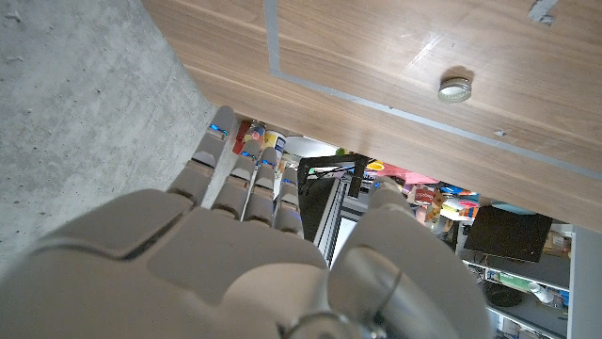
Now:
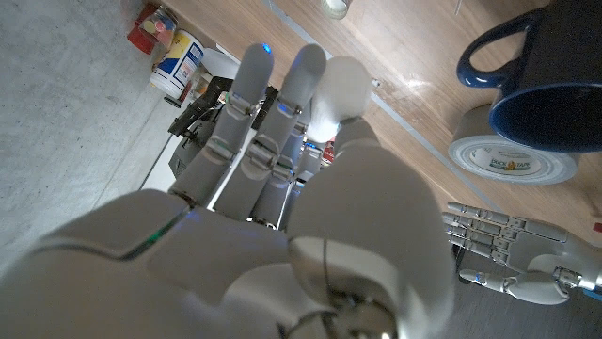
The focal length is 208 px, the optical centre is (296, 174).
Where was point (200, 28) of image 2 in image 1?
[297, 131]
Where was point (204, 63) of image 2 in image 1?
[284, 147]
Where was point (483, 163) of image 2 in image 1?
out of view
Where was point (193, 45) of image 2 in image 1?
[278, 139]
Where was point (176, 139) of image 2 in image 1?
hidden
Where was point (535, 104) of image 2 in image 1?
out of view
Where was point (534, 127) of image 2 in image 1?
out of view
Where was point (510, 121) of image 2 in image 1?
out of view
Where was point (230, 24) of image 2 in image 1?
[328, 124]
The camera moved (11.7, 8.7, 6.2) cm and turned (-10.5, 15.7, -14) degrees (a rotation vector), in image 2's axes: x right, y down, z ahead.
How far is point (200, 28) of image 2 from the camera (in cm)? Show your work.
In image 1: (297, 131)
Lens distortion: small, but non-square pixels can throw off triangulation
Depth ≈ 51.9 cm
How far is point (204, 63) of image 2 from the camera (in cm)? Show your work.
In image 1: (284, 147)
Lens distortion: small, but non-square pixels can throw off triangulation
Depth ≈ 92.7 cm
